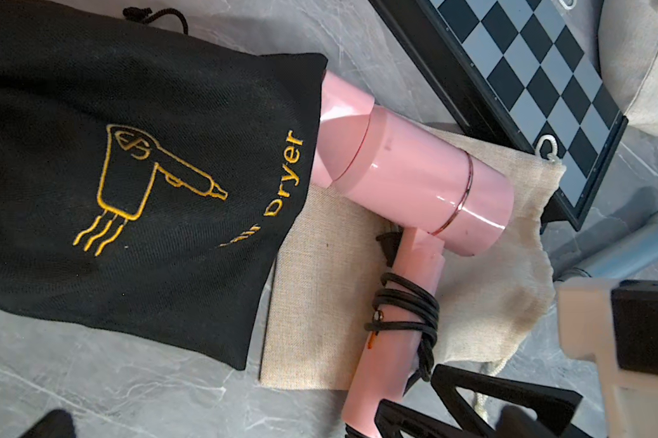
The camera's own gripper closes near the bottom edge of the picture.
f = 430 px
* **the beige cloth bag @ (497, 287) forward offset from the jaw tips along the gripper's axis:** 23 centimeters
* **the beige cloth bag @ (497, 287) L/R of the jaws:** Right
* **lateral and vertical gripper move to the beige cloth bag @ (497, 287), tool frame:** Right 18 centimeters, down 15 centimeters
